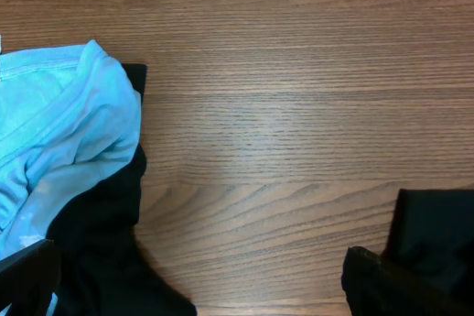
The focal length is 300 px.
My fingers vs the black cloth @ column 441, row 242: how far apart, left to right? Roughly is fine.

My estimate is 23 cm right.

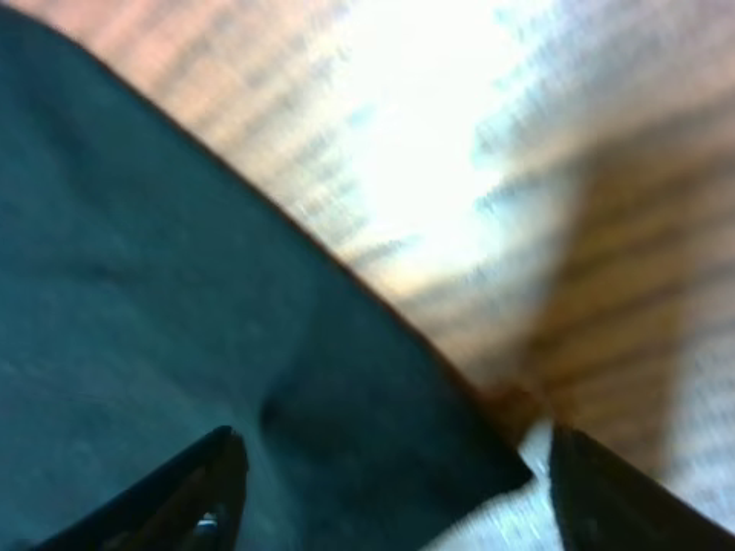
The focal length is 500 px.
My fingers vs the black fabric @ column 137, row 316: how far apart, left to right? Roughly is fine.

My estimate is 6 cm left.

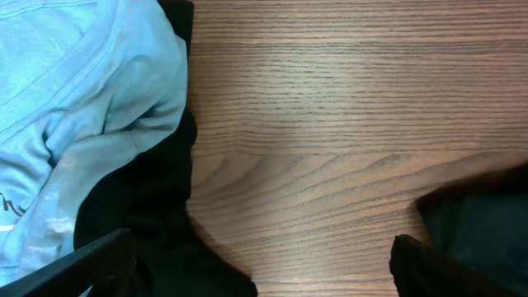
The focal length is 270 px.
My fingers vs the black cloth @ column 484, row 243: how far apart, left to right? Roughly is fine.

My estimate is 20 cm right.

